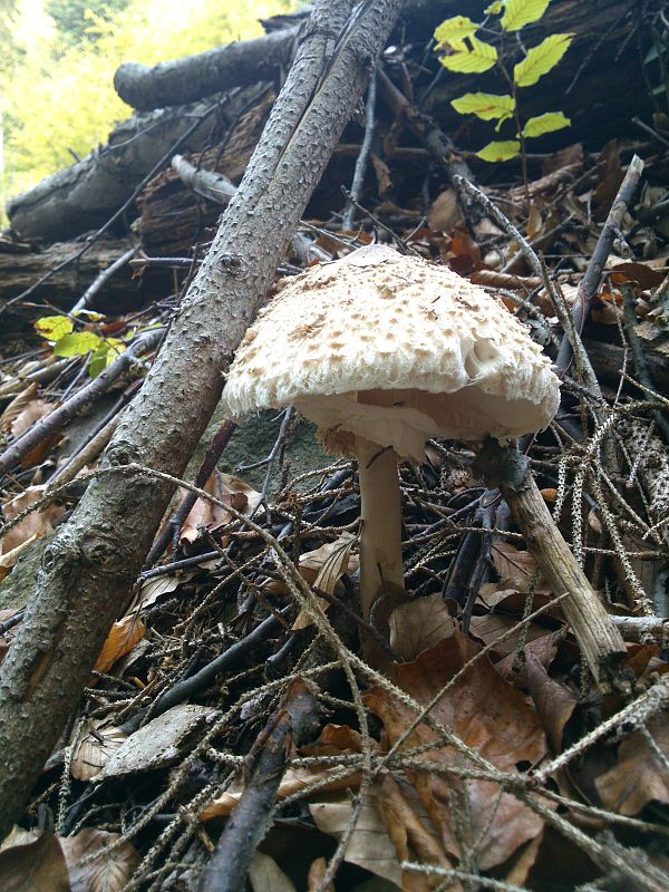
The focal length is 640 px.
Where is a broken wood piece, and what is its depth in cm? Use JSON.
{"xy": [555, 562], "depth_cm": 25.0}
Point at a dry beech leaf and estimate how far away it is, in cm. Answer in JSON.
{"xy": [478, 730], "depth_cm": 23.0}
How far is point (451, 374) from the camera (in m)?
0.218
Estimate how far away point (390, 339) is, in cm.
22.0
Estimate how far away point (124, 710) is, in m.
0.295
